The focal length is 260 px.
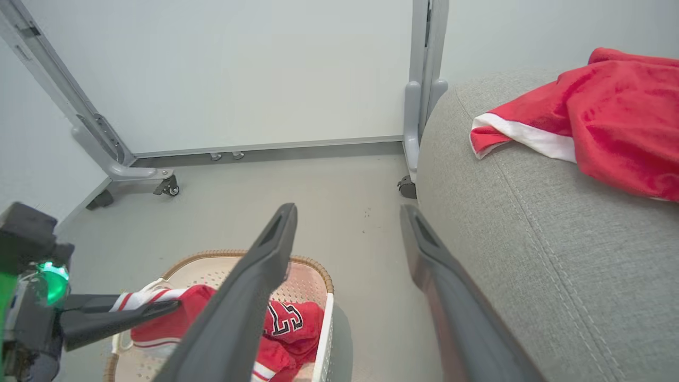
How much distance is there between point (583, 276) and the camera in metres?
0.171

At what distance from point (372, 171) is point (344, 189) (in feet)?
0.354

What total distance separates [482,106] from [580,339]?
0.910 ft

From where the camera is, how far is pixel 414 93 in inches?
26.82

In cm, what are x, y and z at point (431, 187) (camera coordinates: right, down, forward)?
(14.5, -0.5, 40.8)

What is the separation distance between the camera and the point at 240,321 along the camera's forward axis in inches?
2.46

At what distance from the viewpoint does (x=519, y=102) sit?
10.87 inches

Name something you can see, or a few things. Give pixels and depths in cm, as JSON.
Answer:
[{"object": "basket", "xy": [313, 263], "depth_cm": 40.3}, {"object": "seat", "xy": [530, 238], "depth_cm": 20.8}]

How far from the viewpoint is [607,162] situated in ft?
0.610

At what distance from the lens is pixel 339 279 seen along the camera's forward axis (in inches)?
21.48

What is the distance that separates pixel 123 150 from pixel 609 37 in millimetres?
1415

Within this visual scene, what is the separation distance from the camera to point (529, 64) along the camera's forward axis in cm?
62.0

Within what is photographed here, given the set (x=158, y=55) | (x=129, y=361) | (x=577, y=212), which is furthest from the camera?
(x=158, y=55)

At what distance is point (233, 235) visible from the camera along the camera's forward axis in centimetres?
67.2

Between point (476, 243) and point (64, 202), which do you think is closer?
point (476, 243)

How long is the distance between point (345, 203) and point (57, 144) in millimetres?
778

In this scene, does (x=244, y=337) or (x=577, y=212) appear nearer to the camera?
(x=244, y=337)

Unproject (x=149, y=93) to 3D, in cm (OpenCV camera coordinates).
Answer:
(-54.7, -28.1, 74.3)
